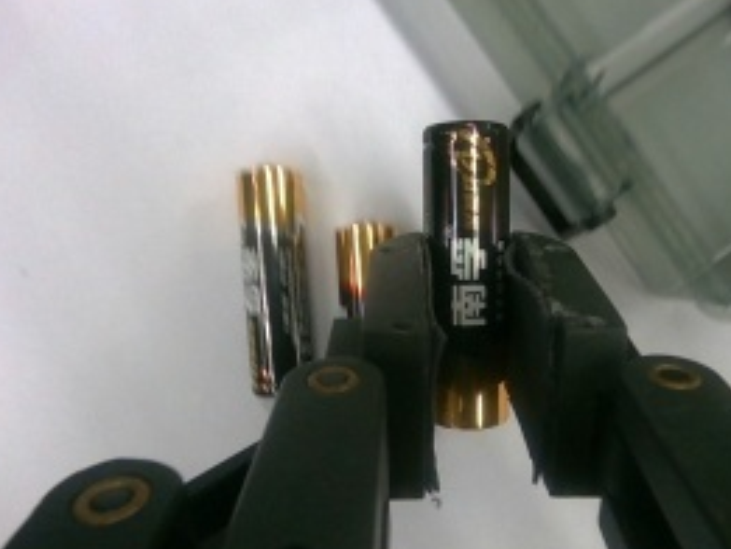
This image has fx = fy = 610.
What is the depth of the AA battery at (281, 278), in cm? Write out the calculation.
Physical span ≈ 1.3 cm
Edge pixels: (245, 281), (307, 277)
Span in pixels = √((307 - 245)² + (281 - 277)²) = 62 px
Distance from the camera = focal length × physical span / span in pixels = 610 × 1.3 / 62 = 12.8 cm
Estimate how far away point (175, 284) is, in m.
0.140
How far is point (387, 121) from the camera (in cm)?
13.9
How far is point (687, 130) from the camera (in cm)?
14.0
